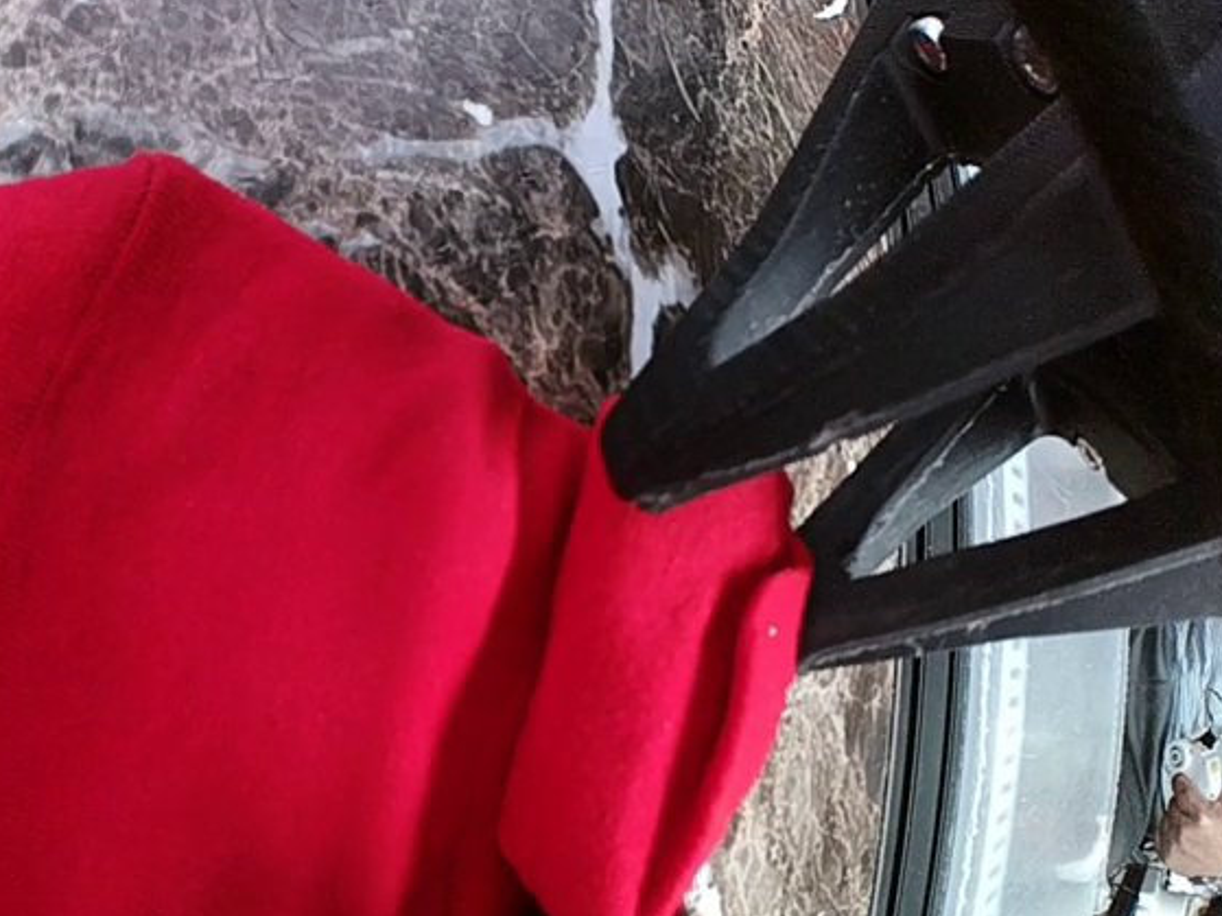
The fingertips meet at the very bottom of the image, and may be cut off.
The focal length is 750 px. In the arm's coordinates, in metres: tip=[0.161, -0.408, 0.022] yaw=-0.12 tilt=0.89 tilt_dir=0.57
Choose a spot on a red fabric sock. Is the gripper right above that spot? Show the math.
Red fabric sock: pixel (307, 659)
Spot straight below the gripper: (578, 892)
Error right in the picture ≈ -0.037 m
Error up in the picture ≈ 0.035 m
Picture right, in the arm's axes = (cos(yaw), sin(yaw)) = (cos(-0.12), sin(-0.12)) = (0.993, -0.120)
Picture up, in the arm's axes = (-sin(yaw), cos(yaw)) = (0.120, 0.993)
Move = error right × picture right + error up × picture up = -0.037 × (0.993, -0.120) + 0.035 × (0.120, 0.993) = (-0.033, 0.039) m
New position = tip + move = (0.161, -0.408) + (-0.033, 0.039) = (0.128, -0.369) m
Length of the move = √((-0.033)² + 0.039²) = 0.051 m
Lined up (within 0.02 m)? 0.051 ≥ 0.02, so no
